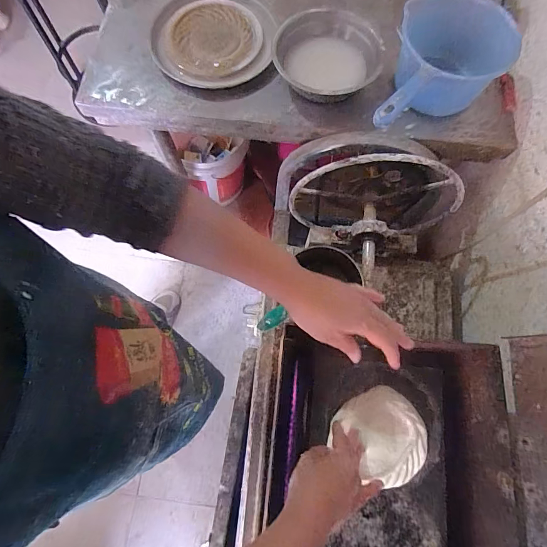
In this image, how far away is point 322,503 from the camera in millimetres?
353

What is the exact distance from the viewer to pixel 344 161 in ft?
1.69

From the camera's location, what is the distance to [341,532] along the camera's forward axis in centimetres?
44.4

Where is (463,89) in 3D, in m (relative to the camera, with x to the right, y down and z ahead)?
(0.301, -0.291, 0.550)

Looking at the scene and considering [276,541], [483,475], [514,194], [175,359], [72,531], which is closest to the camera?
[276,541]

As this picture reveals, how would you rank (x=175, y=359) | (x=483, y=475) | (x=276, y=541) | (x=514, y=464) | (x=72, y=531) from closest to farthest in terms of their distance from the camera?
1. (x=276, y=541)
2. (x=514, y=464)
3. (x=483, y=475)
4. (x=175, y=359)
5. (x=72, y=531)

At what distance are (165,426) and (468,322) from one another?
1.898ft

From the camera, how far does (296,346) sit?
63.1 cm

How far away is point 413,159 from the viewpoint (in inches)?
19.66

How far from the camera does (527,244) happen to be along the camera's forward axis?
1.849 ft

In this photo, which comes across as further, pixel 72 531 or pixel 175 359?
pixel 72 531

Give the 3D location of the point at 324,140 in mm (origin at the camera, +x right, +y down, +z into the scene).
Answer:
(92, -240, 628)

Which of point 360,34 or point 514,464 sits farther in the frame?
point 360,34

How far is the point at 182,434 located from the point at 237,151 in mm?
886

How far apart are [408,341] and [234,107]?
1.608 feet

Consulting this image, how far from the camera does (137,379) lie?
1.390 ft

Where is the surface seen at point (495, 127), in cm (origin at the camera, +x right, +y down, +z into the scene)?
(39.8, -26.3, 62.6)

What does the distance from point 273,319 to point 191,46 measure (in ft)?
1.75

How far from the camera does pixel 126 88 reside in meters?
0.63

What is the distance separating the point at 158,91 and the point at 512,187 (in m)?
0.66

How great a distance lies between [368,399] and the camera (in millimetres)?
483

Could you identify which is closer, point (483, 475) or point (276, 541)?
point (276, 541)

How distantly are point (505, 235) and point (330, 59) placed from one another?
17.87 inches
